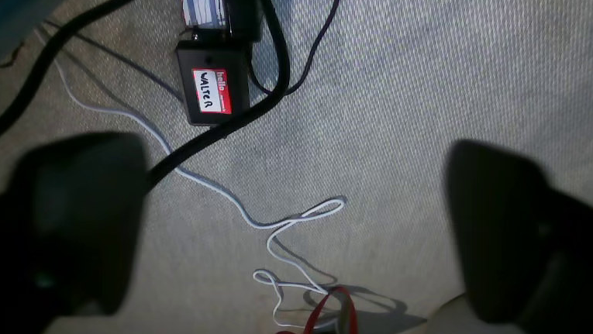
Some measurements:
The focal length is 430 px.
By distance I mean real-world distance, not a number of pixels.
- Work out how far the spot at pixel x=361, y=273 is from the spot at pixel x=304, y=284.
- 6 in
- I'm trying to figure out how much farther back the spot at pixel x=304, y=284 is than the spot at pixel x=161, y=43. Any idea?
- 18 in
- What distance is the spot at pixel x=318, y=138 from the camera at?
- 32 in
- So how far is the spot at pixel x=153, y=39 from the spot at pixel x=301, y=273?
- 27 in
- Is the spot at pixel x=301, y=273 nearer to the camera than the spot at pixel x=153, y=39, or the other way round?
- the spot at pixel x=153, y=39
- So which is further, the spot at pixel x=440, y=9 or the spot at pixel x=361, y=273?
- the spot at pixel x=361, y=273
- How long would a straight line from the spot at pixel x=161, y=43 to the spot at pixel x=440, y=9 be?
- 17 in
